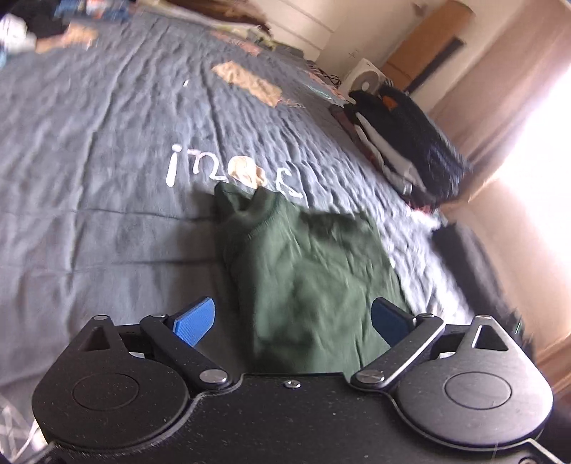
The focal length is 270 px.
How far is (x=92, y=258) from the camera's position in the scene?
0.507 ft

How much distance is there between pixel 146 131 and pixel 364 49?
6.595 feet

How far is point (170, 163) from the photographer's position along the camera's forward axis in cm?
26.2

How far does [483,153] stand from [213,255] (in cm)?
155.9

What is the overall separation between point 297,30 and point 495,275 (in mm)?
1693

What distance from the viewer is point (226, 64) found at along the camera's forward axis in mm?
605

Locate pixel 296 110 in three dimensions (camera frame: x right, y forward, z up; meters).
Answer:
(0.014, 0.633, 0.321)

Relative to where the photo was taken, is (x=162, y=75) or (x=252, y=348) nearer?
(x=252, y=348)

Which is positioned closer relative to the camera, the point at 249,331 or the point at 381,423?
the point at 381,423

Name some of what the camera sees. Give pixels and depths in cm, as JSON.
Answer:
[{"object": "green garment", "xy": [307, 271], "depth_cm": 23.3}, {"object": "grey bedspread", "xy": [107, 150], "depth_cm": 21.5}]

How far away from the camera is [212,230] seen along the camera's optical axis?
0.799 feet

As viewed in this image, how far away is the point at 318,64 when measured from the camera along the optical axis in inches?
62.99

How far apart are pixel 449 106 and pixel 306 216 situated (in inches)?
64.51

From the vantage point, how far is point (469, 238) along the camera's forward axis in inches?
24.17

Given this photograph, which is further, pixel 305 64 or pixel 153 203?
pixel 305 64

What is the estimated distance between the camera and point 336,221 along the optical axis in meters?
0.31

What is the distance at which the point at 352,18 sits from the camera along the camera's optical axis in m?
1.36

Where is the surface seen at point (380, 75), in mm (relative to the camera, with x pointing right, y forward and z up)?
(634, 1574, 1143)
